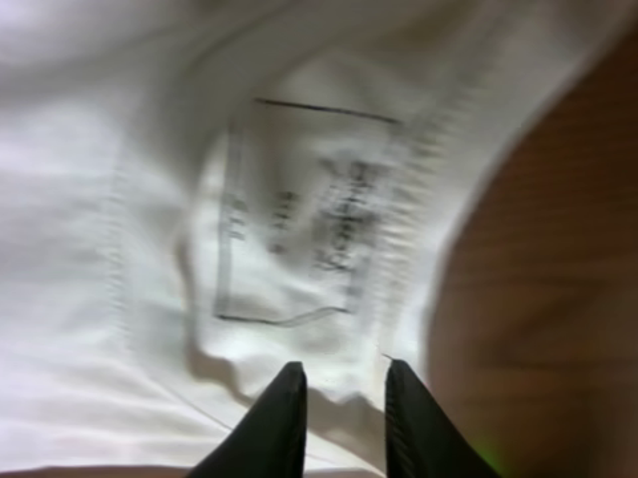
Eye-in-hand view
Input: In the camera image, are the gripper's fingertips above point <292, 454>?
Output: Yes
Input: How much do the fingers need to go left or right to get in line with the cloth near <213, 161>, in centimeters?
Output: Left by 3.5 cm
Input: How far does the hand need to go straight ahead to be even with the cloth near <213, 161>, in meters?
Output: ~0.039 m
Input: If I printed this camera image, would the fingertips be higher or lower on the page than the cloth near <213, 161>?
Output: Lower
